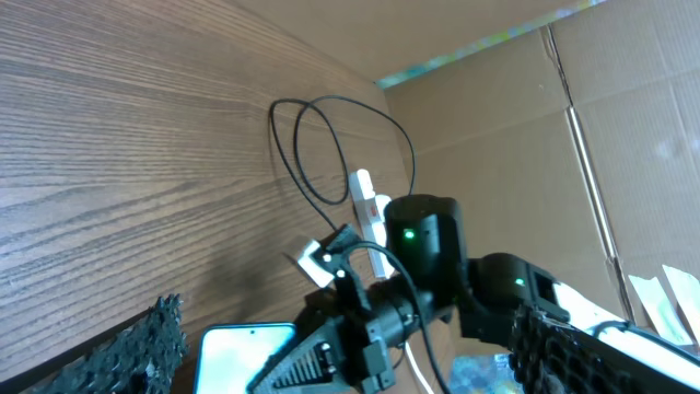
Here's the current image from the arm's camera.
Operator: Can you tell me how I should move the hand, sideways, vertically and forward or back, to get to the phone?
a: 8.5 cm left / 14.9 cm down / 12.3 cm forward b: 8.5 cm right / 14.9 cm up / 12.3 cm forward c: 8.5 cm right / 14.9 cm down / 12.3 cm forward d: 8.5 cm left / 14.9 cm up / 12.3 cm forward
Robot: a: 8.5 cm left / 14.9 cm down / 12.3 cm forward
